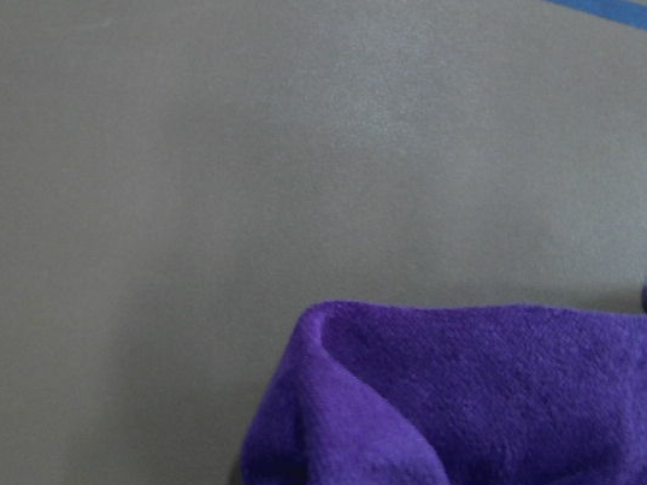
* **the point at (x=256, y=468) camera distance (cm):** 13.6
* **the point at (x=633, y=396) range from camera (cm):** 15.3
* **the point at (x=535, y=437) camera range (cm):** 14.7
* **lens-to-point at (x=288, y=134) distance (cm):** 18.2
